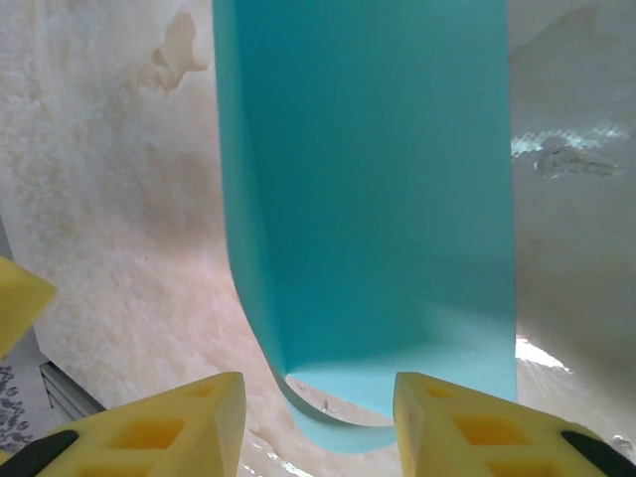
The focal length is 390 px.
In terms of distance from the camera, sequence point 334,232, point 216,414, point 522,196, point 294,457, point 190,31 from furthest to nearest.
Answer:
1. point 294,457
2. point 190,31
3. point 334,232
4. point 522,196
5. point 216,414

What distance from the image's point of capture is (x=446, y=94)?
10.1cm

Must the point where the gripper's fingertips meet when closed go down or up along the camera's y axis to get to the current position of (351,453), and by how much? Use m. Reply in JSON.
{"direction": "down", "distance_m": 0.051}

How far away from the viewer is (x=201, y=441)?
6.3 centimetres

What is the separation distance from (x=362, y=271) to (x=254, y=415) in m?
0.118

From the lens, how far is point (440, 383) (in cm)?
8.2

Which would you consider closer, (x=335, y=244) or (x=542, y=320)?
(x=542, y=320)

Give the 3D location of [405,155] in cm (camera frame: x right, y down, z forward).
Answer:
(2.5, -2.5, 11.3)

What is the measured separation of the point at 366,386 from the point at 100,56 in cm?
23.0

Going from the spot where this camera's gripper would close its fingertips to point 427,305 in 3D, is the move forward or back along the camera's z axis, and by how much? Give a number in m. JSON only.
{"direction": "forward", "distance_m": 0.026}

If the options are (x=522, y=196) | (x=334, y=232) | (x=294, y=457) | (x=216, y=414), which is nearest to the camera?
(x=216, y=414)

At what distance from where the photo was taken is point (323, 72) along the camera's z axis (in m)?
0.125

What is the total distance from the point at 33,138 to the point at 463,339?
1.312 ft

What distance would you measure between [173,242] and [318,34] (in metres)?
0.141

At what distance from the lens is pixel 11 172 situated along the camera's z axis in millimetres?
431

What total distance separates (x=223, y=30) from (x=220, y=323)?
0.448 ft

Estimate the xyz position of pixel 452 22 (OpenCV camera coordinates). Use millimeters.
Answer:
(33, -55, 96)

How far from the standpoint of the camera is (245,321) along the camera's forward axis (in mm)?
188

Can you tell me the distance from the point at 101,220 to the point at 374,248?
0.236 meters

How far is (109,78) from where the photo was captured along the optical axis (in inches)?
8.75

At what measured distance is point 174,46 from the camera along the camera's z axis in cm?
17.4

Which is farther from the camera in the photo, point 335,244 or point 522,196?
point 335,244

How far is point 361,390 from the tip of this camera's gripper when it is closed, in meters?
0.058

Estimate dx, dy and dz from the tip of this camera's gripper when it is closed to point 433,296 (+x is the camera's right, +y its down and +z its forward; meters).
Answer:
(0.034, -0.019, 0.024)

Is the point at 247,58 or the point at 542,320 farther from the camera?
the point at 247,58

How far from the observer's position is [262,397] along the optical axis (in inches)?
7.65

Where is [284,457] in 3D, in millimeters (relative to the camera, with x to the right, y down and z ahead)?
(-17, 107, 194)
